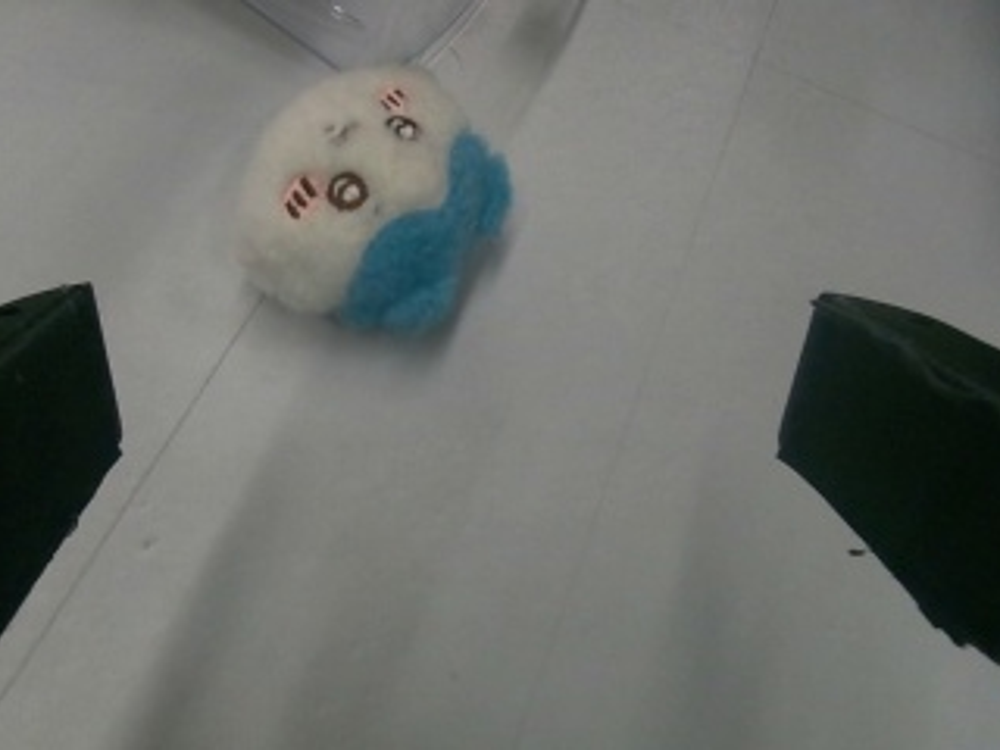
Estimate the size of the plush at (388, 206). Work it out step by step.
Actual span ~ 5.1 cm
Opposite edges: (262, 136), (469, 252)
Span in the image = sqrt((469 - 262)**2 + (252 - 136)**2) = 237 px
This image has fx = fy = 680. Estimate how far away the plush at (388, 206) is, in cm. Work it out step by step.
Distance from the camera = focal length * actual span / span in the image = 680 * 5.1 / 237 = 14.6 cm
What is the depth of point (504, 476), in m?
0.15
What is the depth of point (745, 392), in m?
0.17
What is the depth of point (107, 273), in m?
0.16
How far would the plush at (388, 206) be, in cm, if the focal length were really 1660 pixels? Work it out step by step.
Distance from the camera = focal length * actual span / span in the image = 1660 * 5.1 / 237 = 35.7 cm
